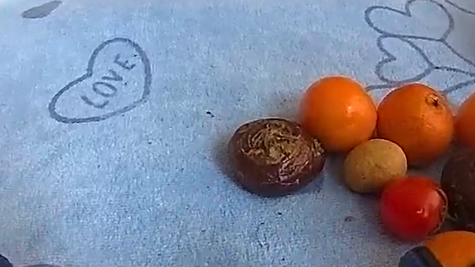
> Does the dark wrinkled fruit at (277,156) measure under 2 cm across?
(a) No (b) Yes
(a) No
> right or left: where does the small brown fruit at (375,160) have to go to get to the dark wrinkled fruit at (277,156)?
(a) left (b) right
(a) left
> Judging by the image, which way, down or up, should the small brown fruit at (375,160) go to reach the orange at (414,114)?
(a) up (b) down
(a) up
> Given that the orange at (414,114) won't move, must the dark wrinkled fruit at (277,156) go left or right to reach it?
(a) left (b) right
(b) right
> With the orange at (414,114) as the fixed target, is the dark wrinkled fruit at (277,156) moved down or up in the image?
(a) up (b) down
(a) up
